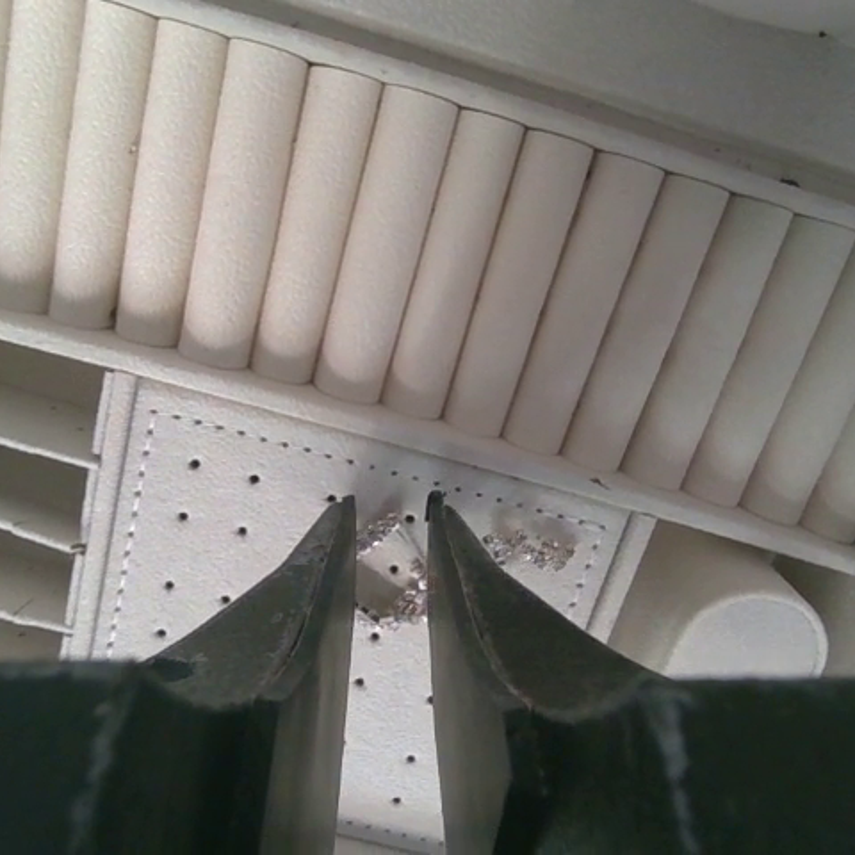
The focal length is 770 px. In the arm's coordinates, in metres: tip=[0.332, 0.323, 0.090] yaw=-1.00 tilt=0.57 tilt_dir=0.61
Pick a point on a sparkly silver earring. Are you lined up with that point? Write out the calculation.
Sparkly silver earring: at (408, 588)
Going straight down, the gripper lands at: (391, 499)
Gap right in the picture: about 0.004 m
Gap up in the picture: about -0.020 m
Picture right, in the arm's axes = (cos(yaw), sin(yaw)) = (cos(-1.00), sin(-1.00)) = (0.540, -0.841)
Picture up, in the arm's axes = (-sin(yaw), cos(yaw)) = (0.841, 0.540)
Move = gap right * picture right + gap up * picture up = 0.004 * (0.540, -0.841) + (-0.020) * (0.841, 0.540) = (-0.015, -0.014) m
Goal = tip + move = (0.332, 0.323) + (-0.015, -0.014) = (0.317, 0.309) m
Distance to move = sqrt((-0.015)^2 + (-0.014)^2) = 0.021 m
Lined up (within 0.02 m)? 0.021 >= 0.02, so no
